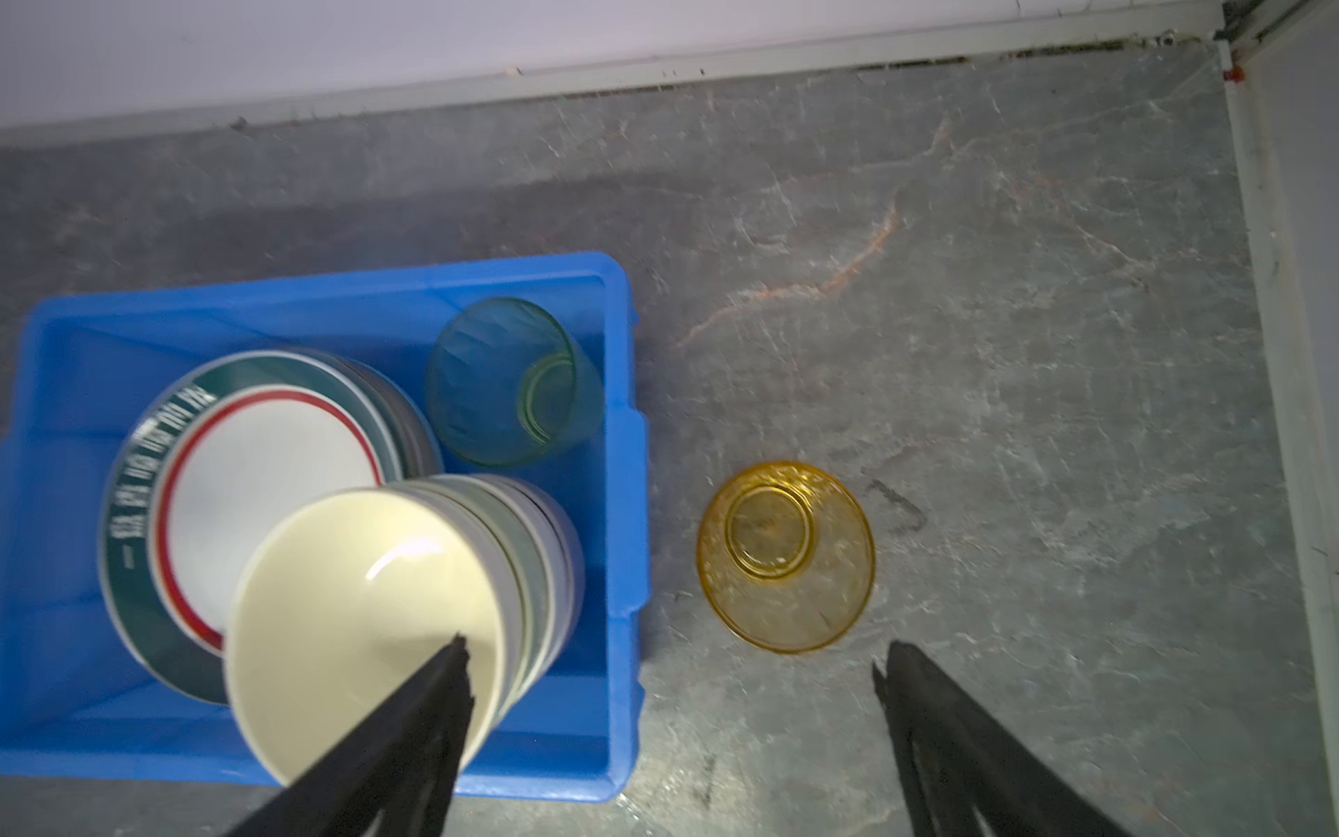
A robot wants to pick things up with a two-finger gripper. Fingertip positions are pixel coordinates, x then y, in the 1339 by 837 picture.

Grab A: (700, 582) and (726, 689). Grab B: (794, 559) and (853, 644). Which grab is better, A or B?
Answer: B

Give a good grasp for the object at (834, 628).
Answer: [[759, 545], [799, 681]]

